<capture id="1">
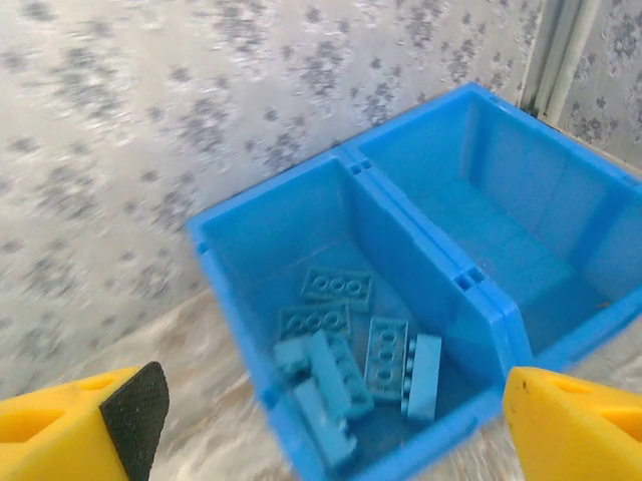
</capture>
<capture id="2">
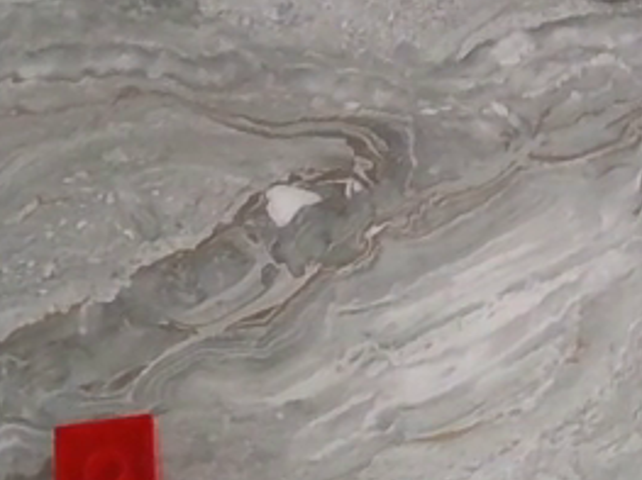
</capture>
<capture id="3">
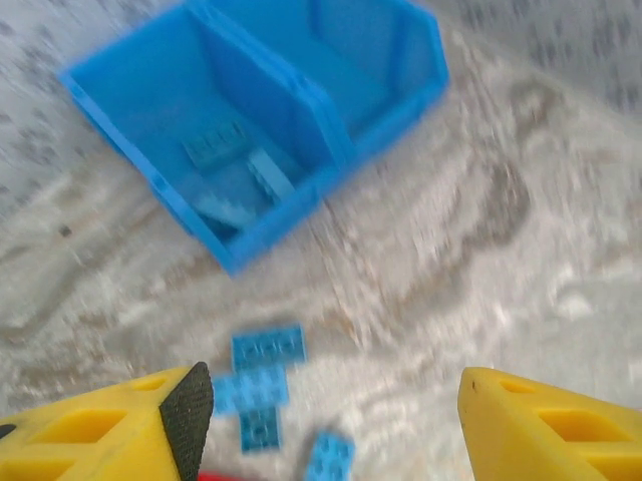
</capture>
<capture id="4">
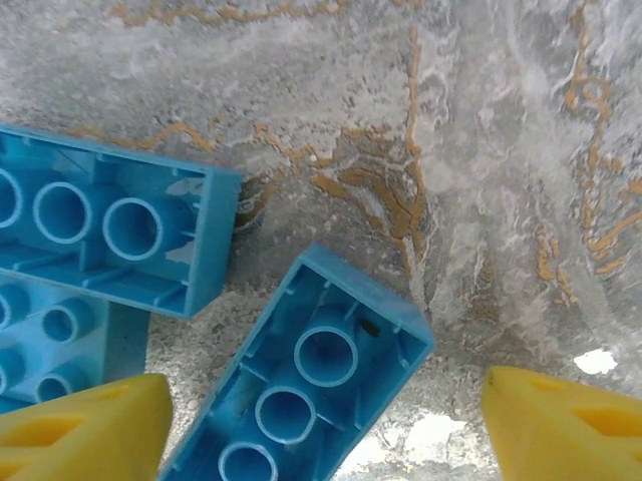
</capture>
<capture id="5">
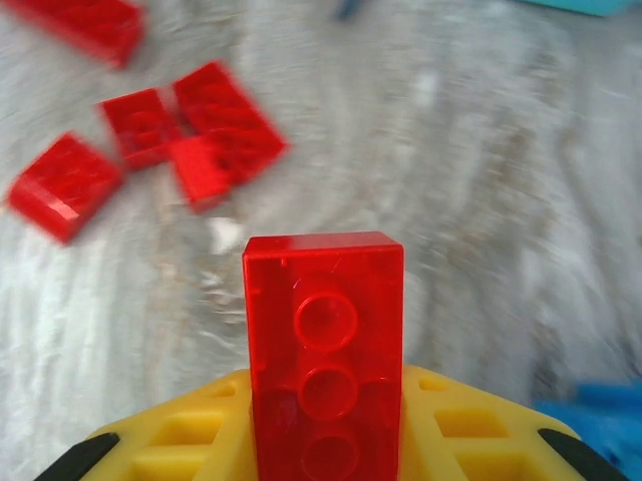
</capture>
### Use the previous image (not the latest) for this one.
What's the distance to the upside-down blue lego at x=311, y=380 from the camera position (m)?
Close to 0.078 m.

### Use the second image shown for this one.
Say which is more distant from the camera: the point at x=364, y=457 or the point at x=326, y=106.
The point at x=326, y=106 is farther.

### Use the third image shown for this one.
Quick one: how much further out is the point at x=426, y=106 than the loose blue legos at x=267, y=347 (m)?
The gap is 0.082 m.

